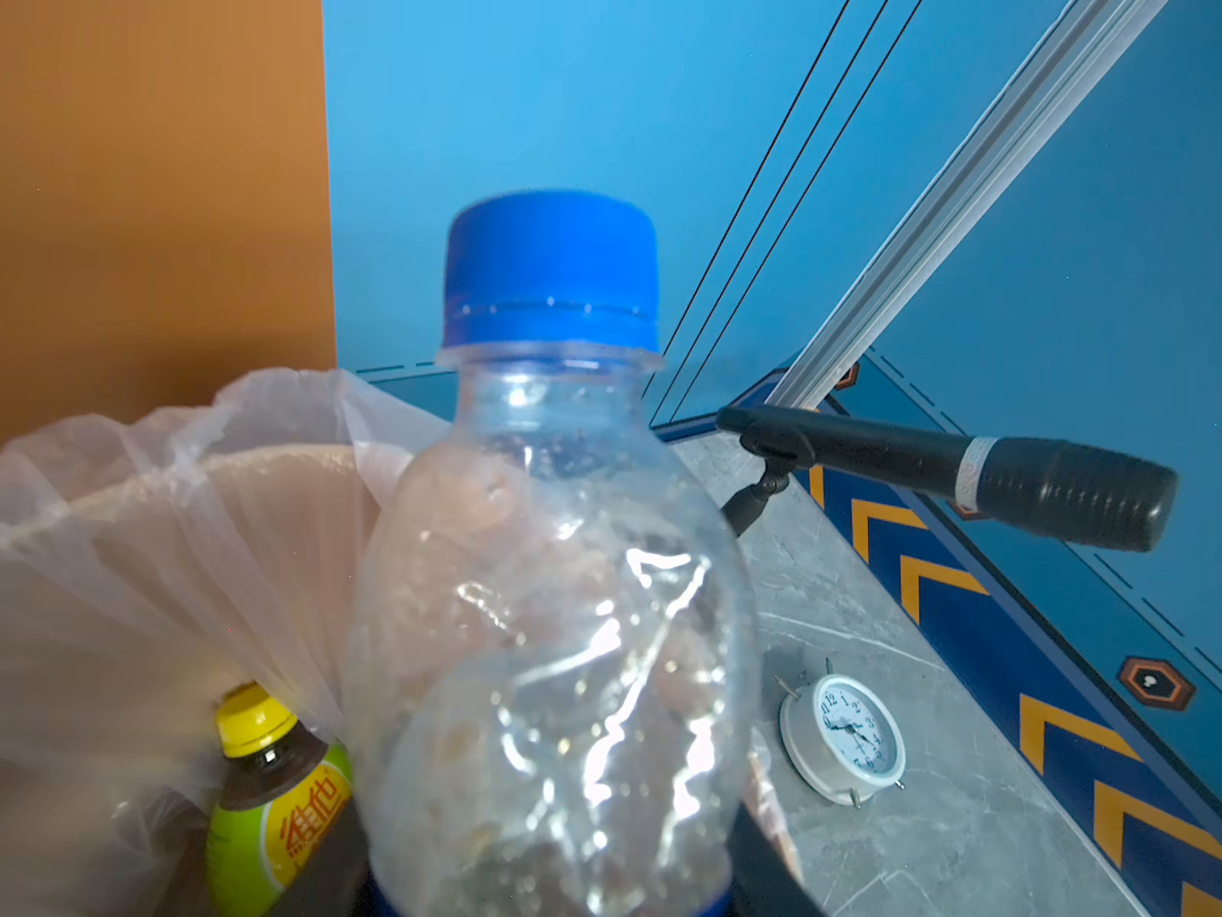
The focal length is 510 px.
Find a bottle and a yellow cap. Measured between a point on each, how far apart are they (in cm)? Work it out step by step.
Bottle: at (285, 794), depth ≈ 21.2 cm
Yellow cap: at (254, 720), depth ≈ 21.7 cm
Offset in the image plane ≈ 3.0 cm
Depth offset = 21.7 - 21.2 = 0.5 cm
Total distance = √(offset in the image plane² + depth offset²) = √(3.0² + 0.5²) = 3.0 cm
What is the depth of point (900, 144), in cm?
45.8
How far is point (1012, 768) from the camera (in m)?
0.492
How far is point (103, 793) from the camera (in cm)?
16.9
